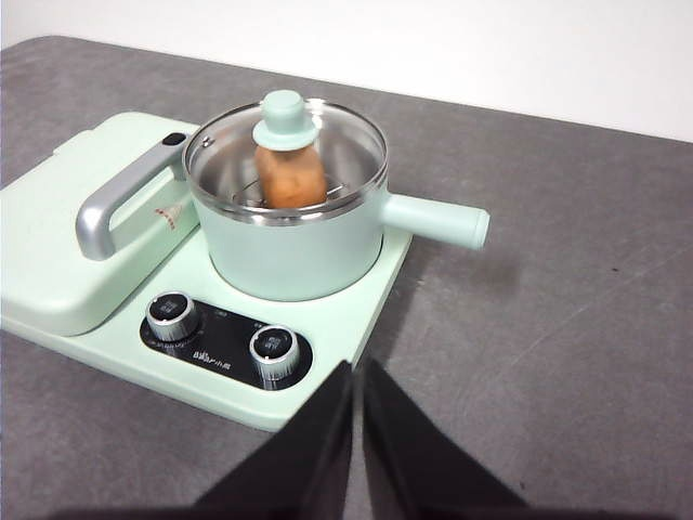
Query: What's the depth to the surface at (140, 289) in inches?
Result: 15.5 in, roughly.
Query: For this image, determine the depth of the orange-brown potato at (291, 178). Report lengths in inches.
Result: Depth: 14.8 in.
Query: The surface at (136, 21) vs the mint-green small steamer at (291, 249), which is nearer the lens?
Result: The mint-green small steamer at (291, 249).
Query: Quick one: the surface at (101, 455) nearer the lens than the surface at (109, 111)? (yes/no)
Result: yes
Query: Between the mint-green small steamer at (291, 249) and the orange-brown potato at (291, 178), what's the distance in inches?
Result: About 2.4 in, straight-line.
